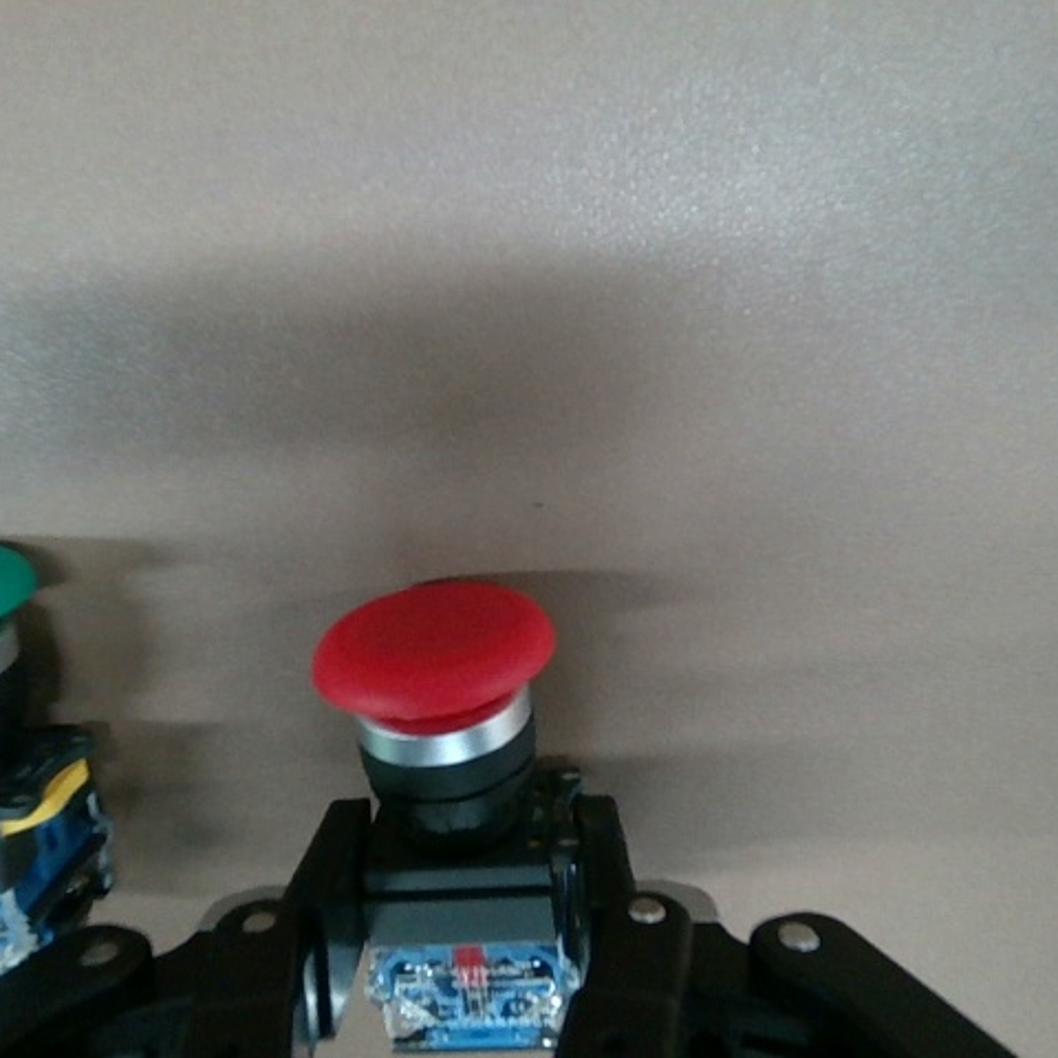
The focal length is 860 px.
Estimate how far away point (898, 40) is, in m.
0.130
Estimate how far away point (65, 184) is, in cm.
14.1
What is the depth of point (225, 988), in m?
0.097
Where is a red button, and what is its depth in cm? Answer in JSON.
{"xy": [437, 655], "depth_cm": 13.7}
